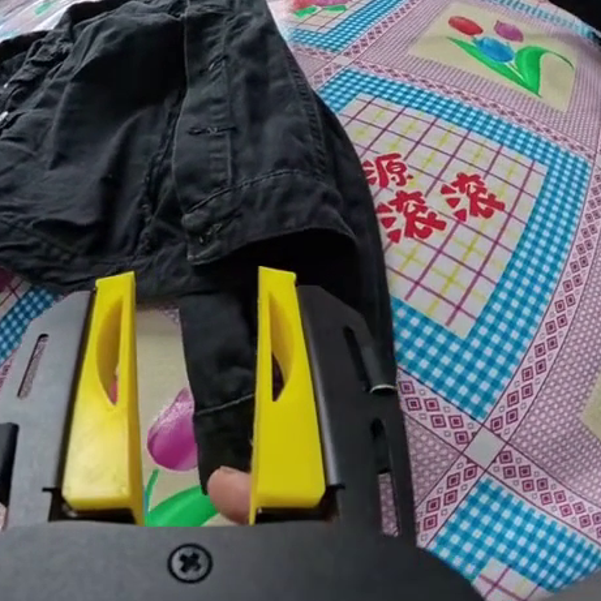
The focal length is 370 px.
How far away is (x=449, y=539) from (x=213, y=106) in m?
0.336

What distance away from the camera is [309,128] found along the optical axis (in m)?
0.240

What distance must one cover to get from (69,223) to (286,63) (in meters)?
0.223

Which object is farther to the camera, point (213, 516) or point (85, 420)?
point (213, 516)

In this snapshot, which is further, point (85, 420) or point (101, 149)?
point (101, 149)

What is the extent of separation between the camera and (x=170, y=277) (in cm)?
22.1

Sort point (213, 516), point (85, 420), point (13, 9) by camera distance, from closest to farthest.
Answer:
1. point (85, 420)
2. point (213, 516)
3. point (13, 9)

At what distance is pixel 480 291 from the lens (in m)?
0.225

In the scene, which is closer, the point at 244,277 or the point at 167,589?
the point at 167,589

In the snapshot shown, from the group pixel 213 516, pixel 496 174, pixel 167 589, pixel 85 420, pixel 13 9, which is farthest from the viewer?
pixel 13 9

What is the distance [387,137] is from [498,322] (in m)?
0.163

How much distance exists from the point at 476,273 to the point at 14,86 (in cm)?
61.2

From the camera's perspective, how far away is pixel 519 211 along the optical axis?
24.6cm

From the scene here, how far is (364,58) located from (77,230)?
0.327 m

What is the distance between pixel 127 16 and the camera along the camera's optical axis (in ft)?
0.997

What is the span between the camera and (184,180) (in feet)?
0.750

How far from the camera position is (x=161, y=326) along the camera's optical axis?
0.745 feet

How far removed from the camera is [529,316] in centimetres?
21.7

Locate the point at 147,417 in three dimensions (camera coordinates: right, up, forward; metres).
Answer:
(-0.091, -0.074, 0.206)

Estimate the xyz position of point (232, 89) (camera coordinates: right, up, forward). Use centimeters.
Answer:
(-4.8, 17.2, 26.6)

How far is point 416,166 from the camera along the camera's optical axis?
0.267 meters

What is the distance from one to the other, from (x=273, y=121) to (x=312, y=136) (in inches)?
1.30

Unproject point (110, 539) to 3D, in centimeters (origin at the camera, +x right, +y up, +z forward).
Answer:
(-2.6, -3.7, 4.3)
